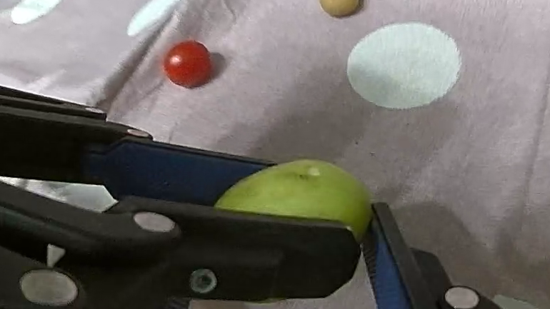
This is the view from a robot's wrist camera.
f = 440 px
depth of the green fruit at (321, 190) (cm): 10.1
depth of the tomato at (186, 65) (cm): 27.0
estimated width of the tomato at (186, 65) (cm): 3.1
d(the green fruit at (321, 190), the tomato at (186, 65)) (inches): 7.4
